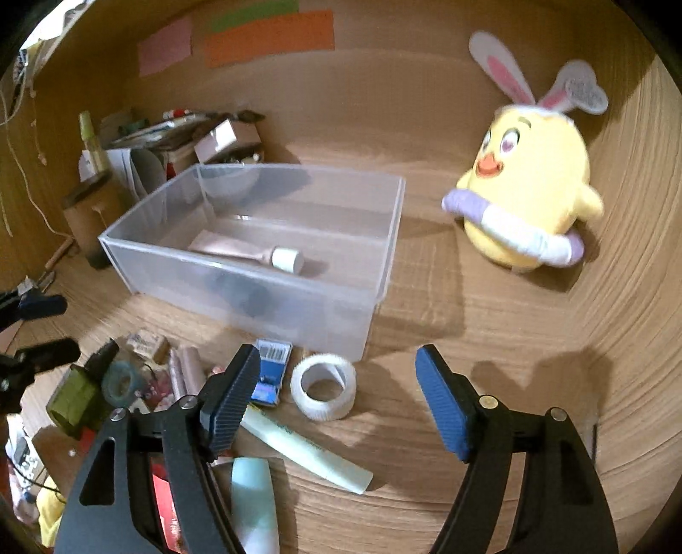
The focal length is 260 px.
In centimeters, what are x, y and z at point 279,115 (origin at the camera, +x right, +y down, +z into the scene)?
(-8.2, -24.4, 32.0)

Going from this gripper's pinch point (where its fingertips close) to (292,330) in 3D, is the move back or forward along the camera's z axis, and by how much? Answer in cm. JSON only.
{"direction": "forward", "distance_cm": 4.4}

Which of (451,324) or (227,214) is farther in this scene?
(227,214)

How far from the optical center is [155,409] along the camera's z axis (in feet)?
0.436

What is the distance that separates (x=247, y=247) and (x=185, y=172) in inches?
5.53

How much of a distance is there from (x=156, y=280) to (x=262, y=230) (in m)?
0.140

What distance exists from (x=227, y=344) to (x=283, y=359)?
0.051 m

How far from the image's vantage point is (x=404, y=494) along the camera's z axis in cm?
11.3

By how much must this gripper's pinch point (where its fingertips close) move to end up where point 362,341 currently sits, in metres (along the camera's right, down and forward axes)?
(0.015, -0.001, 0.032)

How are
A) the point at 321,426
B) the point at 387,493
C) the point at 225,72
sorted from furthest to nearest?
the point at 225,72
the point at 321,426
the point at 387,493

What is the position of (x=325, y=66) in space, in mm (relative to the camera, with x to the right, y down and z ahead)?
(-14, -284, 257)

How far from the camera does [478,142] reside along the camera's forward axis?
276 mm

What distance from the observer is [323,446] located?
138mm

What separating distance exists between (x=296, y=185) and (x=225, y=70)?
9.97 inches

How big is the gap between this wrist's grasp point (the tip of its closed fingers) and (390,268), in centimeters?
5.4

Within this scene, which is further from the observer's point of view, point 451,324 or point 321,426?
point 451,324

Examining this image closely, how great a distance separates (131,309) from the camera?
8.36 inches

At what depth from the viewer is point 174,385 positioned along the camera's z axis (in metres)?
0.145

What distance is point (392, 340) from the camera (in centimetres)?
19.4

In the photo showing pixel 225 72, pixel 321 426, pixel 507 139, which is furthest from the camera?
pixel 225 72

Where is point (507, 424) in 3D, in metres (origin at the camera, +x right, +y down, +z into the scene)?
(0.050, 0.041, 0.057)

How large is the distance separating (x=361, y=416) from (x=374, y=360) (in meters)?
0.043

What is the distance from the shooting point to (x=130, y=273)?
201mm

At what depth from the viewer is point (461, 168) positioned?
0.309 m

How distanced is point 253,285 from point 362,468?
127 mm

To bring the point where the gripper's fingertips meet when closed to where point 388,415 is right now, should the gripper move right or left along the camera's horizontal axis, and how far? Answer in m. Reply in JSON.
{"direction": "right", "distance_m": 0.032}
